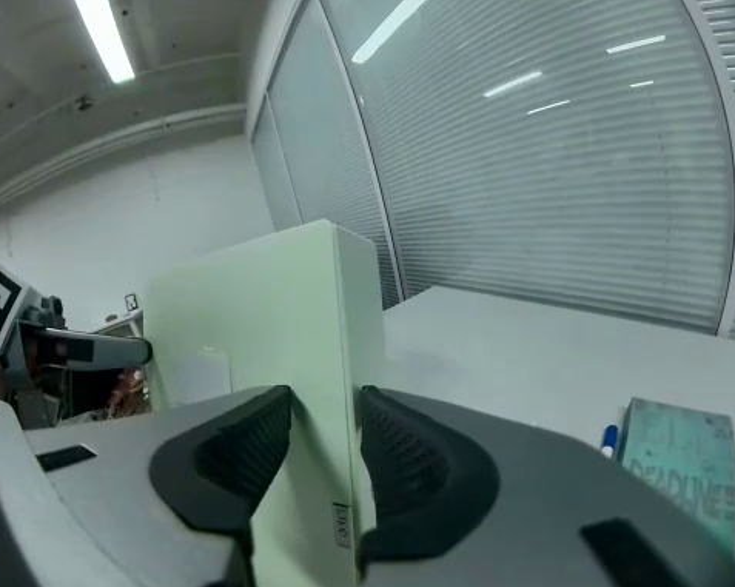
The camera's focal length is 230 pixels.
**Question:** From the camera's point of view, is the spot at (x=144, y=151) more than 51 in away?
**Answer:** yep

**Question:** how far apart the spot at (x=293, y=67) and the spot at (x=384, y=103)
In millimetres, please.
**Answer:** 1012 mm

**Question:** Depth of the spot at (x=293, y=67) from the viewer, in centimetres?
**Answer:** 114.5 cm

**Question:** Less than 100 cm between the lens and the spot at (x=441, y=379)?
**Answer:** yep

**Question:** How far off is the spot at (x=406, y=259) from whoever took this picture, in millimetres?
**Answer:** 1086 mm

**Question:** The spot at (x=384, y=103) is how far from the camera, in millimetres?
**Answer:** 807 mm

